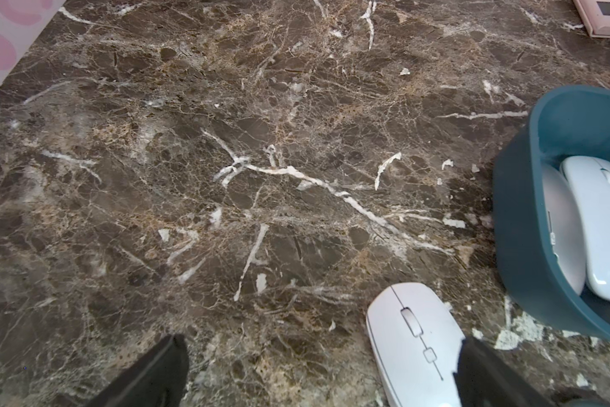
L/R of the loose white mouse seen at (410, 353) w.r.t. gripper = right
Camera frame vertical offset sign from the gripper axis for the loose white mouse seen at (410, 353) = down
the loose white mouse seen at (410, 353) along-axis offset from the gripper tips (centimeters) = 4.8
